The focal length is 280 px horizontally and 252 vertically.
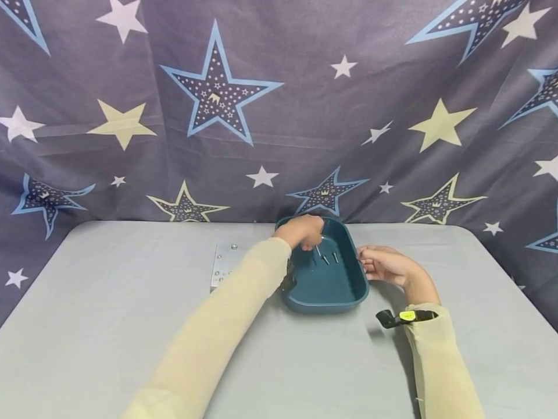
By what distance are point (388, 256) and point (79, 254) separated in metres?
0.644

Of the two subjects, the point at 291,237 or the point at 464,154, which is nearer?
the point at 291,237

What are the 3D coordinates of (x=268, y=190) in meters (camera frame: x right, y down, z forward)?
(-0.023, -0.044, 0.606)

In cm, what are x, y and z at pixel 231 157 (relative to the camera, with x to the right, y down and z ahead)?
(-9.0, -11.0, 53.1)

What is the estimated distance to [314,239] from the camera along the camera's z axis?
53.6 centimetres

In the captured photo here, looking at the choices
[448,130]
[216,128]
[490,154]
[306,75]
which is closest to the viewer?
[306,75]

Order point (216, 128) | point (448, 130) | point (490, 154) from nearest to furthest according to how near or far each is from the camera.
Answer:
point (216, 128) < point (448, 130) < point (490, 154)

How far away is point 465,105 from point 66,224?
34.76 inches

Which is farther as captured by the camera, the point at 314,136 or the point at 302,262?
the point at 302,262

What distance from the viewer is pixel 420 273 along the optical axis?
50.1cm

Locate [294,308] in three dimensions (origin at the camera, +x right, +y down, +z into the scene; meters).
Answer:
(0.028, 0.202, 0.522)

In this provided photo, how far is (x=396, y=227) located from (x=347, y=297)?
273 mm

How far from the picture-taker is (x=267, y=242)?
1.420 ft

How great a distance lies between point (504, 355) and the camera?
1.654 ft

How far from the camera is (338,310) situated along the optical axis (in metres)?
0.533

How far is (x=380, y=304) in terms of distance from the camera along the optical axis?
569mm

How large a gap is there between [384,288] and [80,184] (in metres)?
0.678

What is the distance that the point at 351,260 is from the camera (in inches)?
25.31

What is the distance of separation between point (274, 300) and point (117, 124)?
466mm

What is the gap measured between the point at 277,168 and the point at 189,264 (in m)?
0.297

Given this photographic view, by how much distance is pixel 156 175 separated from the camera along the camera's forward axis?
61.3cm

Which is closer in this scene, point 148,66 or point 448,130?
point 148,66

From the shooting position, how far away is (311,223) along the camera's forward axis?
0.535 metres
